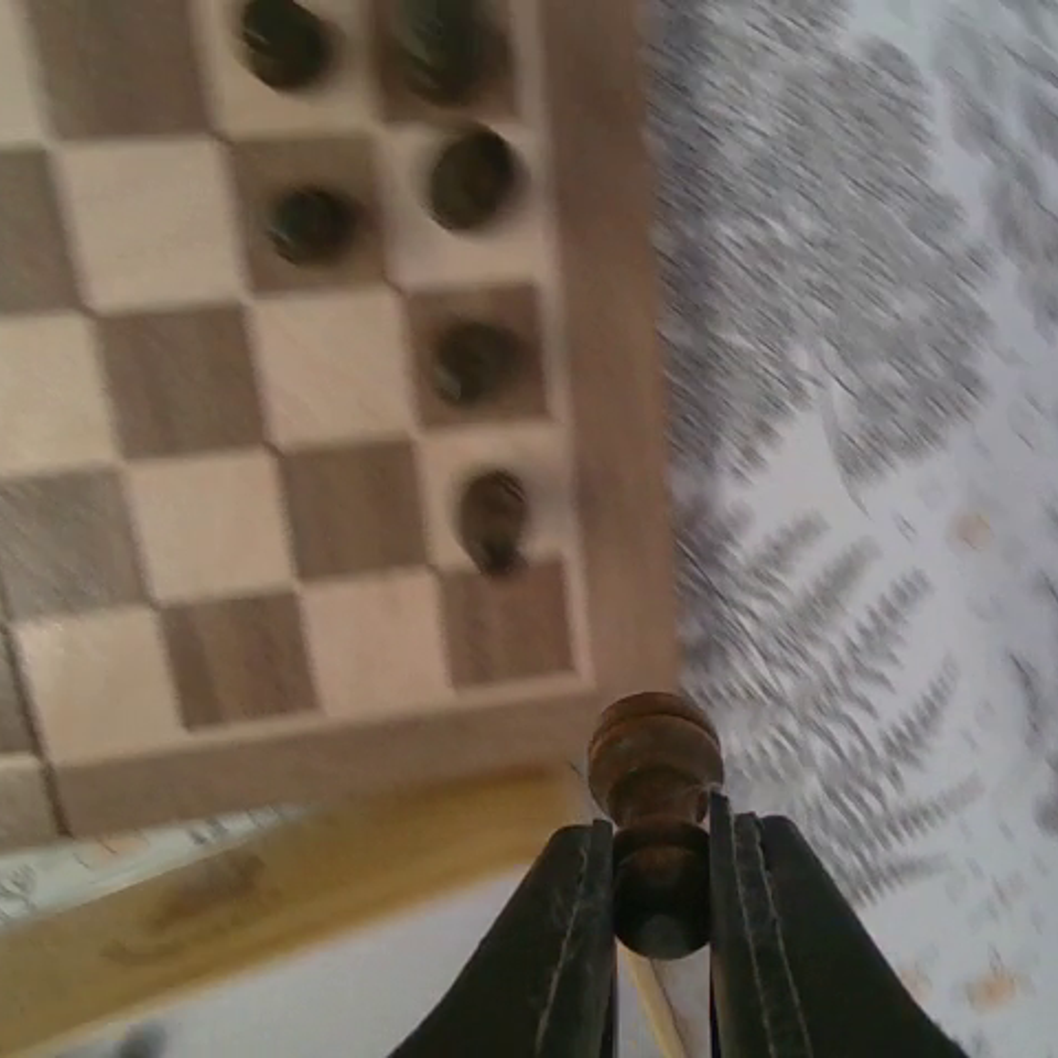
To fit around the dark pawn seen at (477, 166), the fingers should spread 2 cm.
